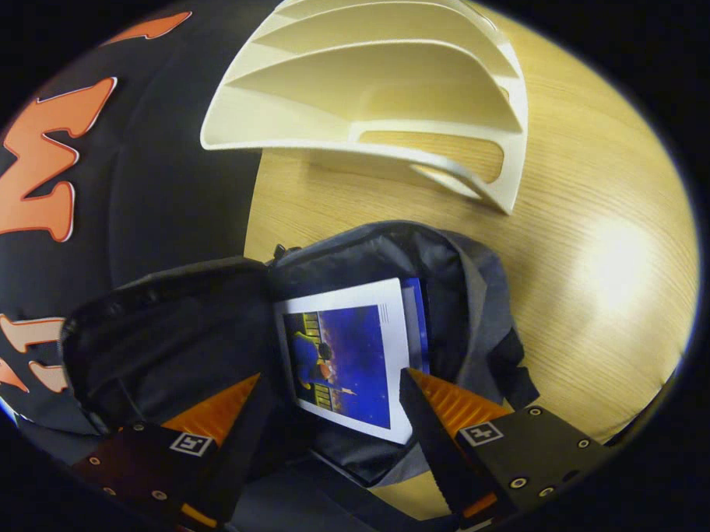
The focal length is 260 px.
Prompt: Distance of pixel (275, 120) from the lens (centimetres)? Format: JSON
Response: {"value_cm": 20.6}

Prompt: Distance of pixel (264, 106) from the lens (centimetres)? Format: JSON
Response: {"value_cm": 18.9}

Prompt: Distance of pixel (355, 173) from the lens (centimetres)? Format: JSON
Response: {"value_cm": 29.2}

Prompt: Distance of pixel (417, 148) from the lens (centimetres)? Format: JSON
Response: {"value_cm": 22.9}

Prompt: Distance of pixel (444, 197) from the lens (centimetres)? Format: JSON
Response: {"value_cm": 22.1}

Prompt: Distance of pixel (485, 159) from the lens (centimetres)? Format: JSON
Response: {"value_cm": 18.5}

